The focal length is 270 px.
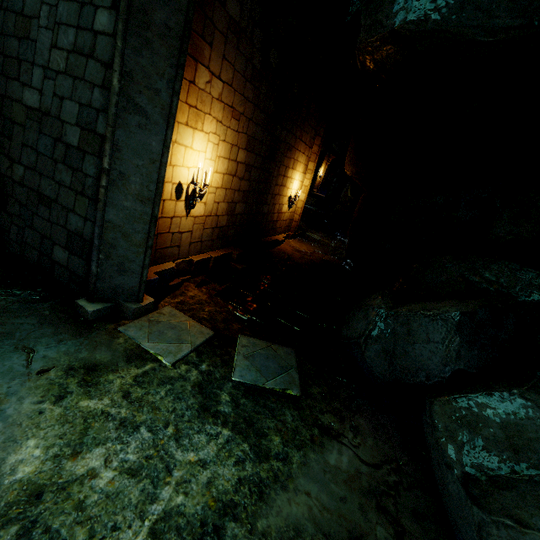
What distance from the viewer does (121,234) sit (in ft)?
13.5

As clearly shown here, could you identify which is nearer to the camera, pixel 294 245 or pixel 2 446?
pixel 2 446

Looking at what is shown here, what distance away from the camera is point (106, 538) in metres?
2.11

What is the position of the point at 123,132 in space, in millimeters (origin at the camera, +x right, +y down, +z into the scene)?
(-1991, -1865, 3672)

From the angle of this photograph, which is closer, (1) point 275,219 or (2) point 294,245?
(1) point 275,219

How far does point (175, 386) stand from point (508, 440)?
398 centimetres

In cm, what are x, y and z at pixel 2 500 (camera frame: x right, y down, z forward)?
(-209, 181, 211)

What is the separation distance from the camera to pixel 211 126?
17.7 feet

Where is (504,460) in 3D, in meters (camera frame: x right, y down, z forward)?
(2.58, 2.10, 2.97)

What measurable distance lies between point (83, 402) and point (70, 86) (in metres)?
4.62

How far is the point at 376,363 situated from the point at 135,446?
3777 mm

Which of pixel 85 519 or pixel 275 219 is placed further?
pixel 275 219

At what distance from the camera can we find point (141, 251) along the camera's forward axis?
4.32 metres

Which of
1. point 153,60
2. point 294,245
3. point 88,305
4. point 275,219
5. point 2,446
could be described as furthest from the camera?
point 294,245

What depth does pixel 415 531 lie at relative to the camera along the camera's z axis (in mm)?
3113

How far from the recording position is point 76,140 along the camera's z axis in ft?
14.1

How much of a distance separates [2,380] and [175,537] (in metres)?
2.45

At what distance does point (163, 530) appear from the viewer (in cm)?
228

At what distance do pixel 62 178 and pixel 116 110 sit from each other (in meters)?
1.82

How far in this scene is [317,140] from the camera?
11289 mm

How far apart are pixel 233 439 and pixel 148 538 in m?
1.20

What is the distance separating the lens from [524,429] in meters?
2.95

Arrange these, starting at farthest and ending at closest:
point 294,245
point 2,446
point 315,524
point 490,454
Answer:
1. point 294,245
2. point 490,454
3. point 315,524
4. point 2,446
